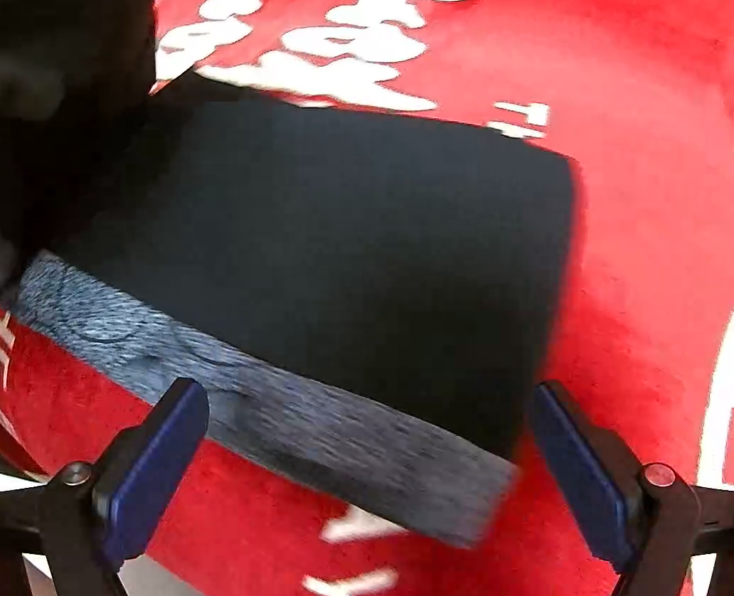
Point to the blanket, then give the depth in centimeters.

[648, 96], 30 centimeters

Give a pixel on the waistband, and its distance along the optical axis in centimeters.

[257, 402], 15 centimeters

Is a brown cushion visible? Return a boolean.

False

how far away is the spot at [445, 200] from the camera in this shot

19 centimeters.

